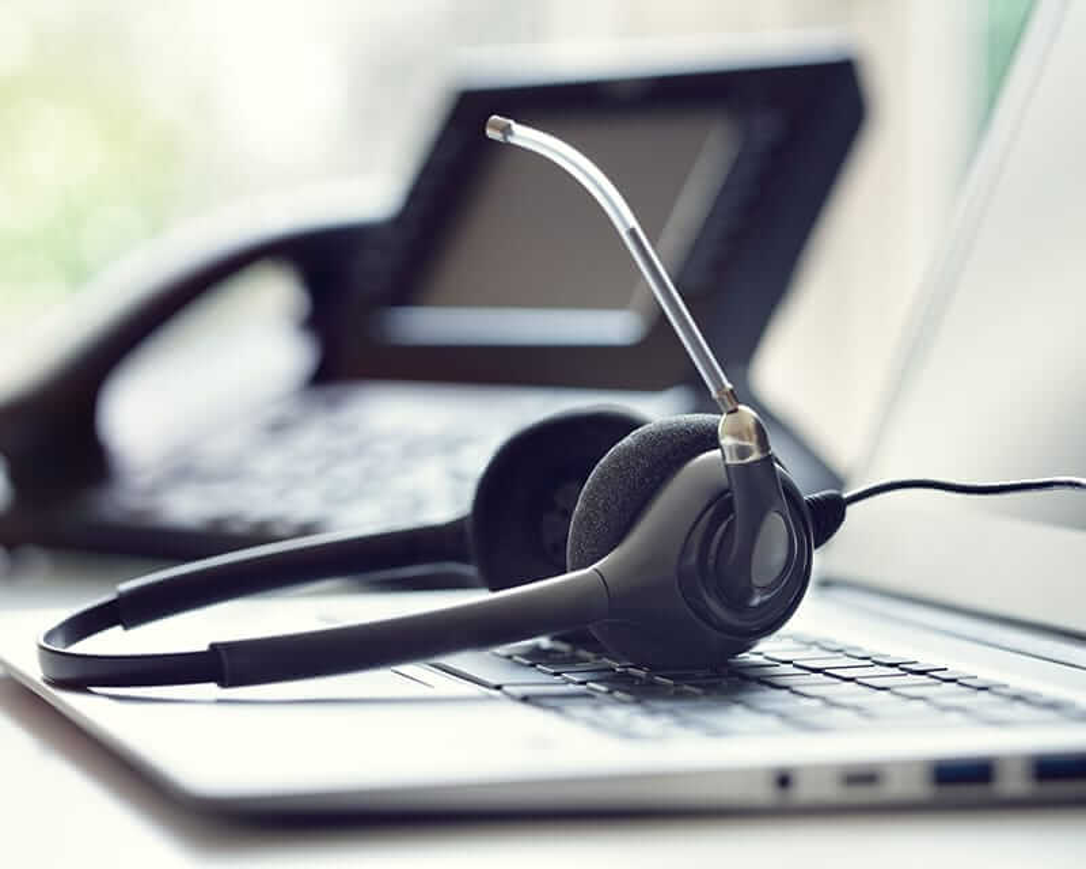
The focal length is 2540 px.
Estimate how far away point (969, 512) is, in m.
0.704
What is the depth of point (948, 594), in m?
0.709
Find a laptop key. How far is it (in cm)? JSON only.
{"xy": [492, 670], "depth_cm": 59.3}
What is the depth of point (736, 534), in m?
0.563
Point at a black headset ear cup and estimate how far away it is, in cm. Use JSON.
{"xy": [539, 493], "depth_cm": 65.0}
